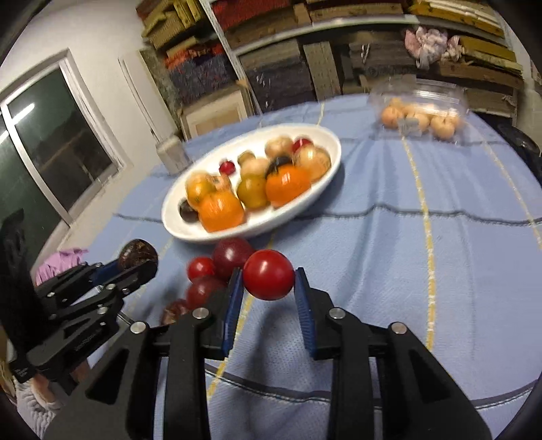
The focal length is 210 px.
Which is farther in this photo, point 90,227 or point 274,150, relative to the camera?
point 90,227

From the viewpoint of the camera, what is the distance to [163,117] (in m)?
1.33

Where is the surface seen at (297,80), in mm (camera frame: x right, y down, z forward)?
(184, -868, 1045)

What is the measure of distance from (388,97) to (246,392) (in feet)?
1.42

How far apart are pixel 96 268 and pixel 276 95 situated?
1357mm

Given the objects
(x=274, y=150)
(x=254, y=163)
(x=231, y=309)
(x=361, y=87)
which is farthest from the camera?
(x=361, y=87)

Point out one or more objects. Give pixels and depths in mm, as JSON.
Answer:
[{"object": "red tomato", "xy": [269, 279], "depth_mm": 112}]

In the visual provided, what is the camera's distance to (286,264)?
0.12 m

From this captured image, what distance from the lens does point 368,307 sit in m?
0.13

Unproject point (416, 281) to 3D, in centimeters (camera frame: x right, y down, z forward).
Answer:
(11.3, 4.5, 12.4)

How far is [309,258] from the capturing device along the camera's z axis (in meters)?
0.18

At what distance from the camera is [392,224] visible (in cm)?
16.5

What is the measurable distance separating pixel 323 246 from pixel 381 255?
52 millimetres

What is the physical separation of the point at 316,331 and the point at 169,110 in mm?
1795

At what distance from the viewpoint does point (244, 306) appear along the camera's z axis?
167 millimetres

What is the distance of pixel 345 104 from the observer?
412 mm

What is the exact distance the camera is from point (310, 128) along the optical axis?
29.2cm

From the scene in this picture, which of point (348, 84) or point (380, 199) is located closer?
point (380, 199)
